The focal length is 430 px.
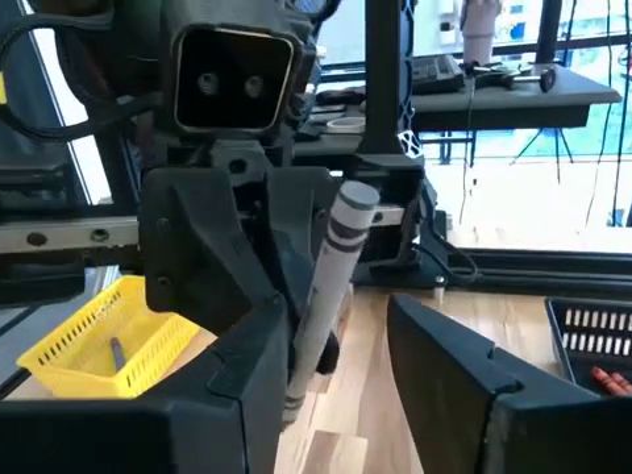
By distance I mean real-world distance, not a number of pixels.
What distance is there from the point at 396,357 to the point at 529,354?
0.376m

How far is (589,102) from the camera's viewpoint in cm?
76.9

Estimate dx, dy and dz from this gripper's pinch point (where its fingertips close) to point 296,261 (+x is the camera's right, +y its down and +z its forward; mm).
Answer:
(-13, -11, 31)

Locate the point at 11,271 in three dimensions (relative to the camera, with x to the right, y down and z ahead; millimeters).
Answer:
(-112, 13, 152)

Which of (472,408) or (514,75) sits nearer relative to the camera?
(472,408)

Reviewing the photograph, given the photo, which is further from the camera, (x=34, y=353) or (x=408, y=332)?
(x=34, y=353)

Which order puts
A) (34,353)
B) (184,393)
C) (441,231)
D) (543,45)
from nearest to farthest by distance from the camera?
(184,393)
(34,353)
(441,231)
(543,45)

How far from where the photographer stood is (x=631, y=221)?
7.453 feet

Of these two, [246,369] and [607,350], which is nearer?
[246,369]

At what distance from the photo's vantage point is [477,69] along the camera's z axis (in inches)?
39.10

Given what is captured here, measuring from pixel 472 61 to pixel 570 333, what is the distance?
33.78 inches

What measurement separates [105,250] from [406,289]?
0.419 metres

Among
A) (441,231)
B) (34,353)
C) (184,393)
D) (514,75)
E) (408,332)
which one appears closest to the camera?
(184,393)

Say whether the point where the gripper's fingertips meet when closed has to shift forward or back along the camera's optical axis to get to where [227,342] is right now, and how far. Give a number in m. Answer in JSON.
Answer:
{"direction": "back", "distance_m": 0.034}

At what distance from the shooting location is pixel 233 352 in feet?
0.234

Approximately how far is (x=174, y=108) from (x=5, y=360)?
2202 millimetres

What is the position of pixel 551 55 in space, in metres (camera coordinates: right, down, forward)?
(0.613, -0.473, 1.128)

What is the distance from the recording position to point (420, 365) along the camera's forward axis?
0.273 ft

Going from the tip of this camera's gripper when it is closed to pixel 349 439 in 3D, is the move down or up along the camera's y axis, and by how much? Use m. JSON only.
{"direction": "down", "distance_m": 0.144}

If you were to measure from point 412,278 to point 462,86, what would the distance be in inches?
22.39

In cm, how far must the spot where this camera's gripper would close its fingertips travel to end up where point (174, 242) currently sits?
7.3

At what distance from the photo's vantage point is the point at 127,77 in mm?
205

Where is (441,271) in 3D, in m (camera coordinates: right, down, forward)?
(0.149, 0.042, 0.514)

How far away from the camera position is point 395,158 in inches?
8.23

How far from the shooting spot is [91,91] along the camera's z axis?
0.702ft

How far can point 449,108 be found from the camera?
853 mm

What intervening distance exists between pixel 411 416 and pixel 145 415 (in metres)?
0.068
